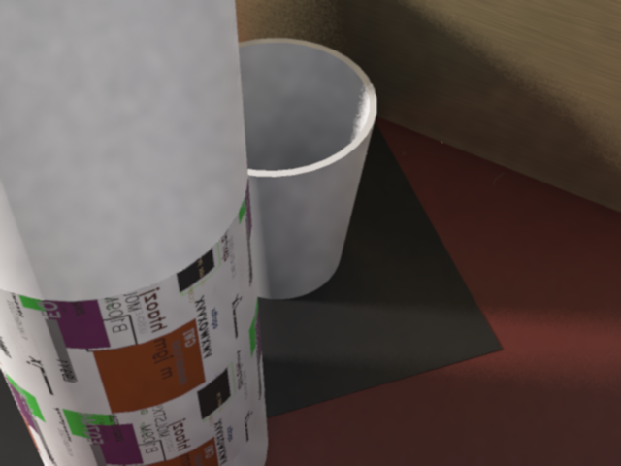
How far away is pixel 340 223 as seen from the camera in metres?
0.412

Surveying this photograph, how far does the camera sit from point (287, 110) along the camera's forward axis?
43.8 centimetres

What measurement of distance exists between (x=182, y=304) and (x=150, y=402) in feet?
0.139

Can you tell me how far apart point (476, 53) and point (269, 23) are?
0.405 feet

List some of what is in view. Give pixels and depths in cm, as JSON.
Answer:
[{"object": "cup", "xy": [298, 130], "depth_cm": 44.4}]

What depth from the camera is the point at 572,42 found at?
380mm

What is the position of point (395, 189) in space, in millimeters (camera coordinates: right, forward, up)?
(43, 486, 22)

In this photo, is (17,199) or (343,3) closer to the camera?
(17,199)

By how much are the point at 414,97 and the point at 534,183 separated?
0.075m

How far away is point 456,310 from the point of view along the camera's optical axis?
436 millimetres

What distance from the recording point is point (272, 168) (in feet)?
1.507

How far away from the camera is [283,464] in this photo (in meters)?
0.386

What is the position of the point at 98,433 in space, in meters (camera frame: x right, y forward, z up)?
(-0.066, 0.298, -0.062)

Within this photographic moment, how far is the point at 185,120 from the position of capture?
8.66 inches

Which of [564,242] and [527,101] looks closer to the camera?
[527,101]

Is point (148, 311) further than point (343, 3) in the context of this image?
No

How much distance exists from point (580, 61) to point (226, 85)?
0.206m

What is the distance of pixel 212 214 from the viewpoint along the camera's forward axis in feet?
0.820
